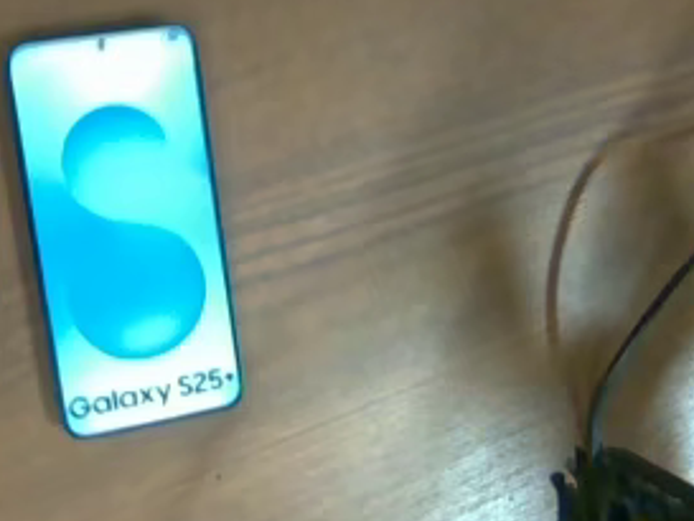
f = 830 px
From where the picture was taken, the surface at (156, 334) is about 12.9 inches away.
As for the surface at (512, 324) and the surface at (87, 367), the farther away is the surface at (512, 324).
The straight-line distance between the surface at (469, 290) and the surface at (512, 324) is 1.1 inches.
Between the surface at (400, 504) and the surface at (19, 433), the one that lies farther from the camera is the surface at (400, 504).
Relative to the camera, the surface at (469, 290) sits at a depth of 15.5 inches.
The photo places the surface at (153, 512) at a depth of 13.6 inches.
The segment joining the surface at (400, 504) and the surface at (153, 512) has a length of 4.5 inches.
